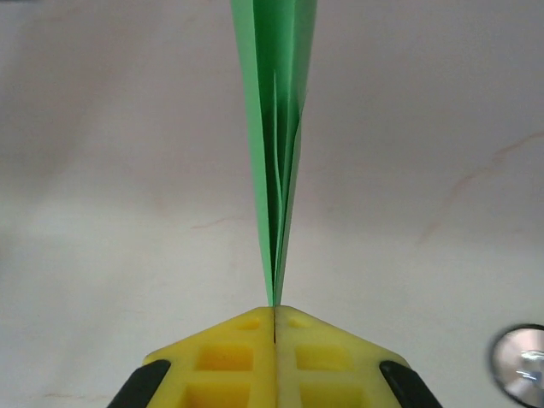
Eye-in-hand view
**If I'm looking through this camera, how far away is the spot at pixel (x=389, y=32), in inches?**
9.5in

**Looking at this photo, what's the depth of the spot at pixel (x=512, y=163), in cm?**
20.9cm

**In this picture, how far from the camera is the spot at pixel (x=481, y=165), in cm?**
21.4cm

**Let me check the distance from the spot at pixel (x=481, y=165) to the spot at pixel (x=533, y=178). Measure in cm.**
2.9cm

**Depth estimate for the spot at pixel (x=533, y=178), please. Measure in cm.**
20.5cm

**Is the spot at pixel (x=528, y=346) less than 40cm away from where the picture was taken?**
yes

